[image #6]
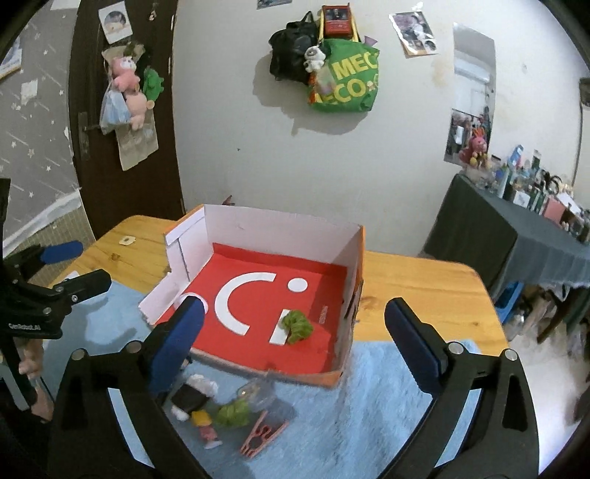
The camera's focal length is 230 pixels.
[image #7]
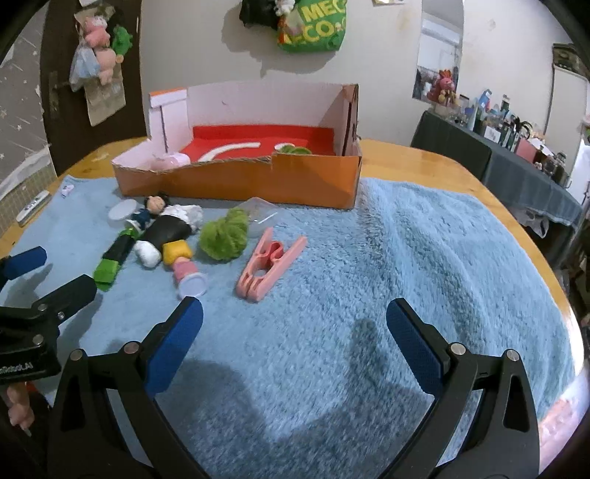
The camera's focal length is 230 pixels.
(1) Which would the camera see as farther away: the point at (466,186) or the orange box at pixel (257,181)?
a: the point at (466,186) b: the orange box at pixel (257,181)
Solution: a
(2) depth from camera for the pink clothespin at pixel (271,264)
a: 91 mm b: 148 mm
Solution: b
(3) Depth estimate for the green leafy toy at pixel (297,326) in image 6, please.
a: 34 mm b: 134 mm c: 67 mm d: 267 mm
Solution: d
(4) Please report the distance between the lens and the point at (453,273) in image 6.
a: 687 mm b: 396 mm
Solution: b
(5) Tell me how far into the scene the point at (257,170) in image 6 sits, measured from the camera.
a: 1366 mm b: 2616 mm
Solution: a
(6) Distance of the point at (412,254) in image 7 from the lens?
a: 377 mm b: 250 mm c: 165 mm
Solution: c
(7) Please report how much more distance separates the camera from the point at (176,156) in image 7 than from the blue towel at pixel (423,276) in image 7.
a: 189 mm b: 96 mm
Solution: b
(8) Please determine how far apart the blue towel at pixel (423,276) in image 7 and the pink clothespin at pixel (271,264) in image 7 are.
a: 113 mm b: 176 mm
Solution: a
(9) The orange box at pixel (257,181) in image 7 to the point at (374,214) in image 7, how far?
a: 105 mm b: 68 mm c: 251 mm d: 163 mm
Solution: a
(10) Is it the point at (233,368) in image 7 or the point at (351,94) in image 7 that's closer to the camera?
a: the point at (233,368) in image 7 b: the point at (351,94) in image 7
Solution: a
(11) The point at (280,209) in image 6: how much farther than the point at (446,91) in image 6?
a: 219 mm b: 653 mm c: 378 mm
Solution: b
